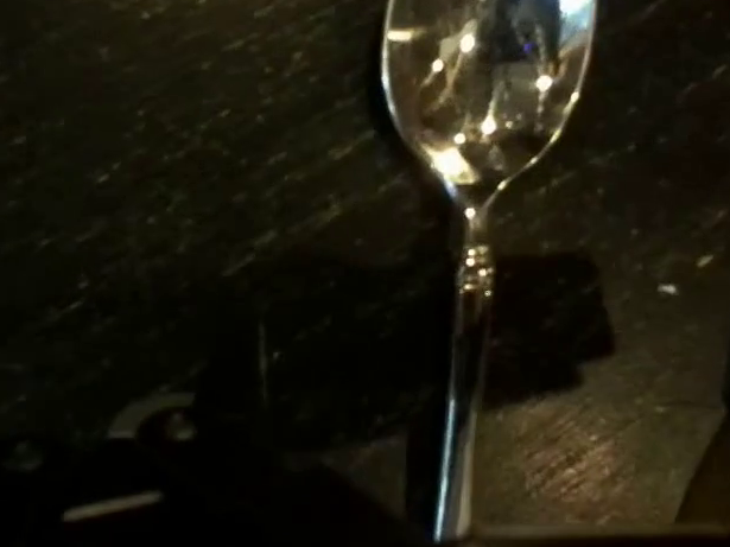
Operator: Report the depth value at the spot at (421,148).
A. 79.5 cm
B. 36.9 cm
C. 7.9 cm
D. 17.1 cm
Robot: D.
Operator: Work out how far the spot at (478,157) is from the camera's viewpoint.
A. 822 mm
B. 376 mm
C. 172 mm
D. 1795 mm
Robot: C.
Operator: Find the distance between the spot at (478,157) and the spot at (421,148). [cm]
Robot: 1.1 cm
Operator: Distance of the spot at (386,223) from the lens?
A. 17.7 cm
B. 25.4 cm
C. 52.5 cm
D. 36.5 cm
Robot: A.
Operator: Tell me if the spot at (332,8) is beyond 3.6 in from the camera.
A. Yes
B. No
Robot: A.
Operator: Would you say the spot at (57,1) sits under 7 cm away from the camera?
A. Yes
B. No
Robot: B.
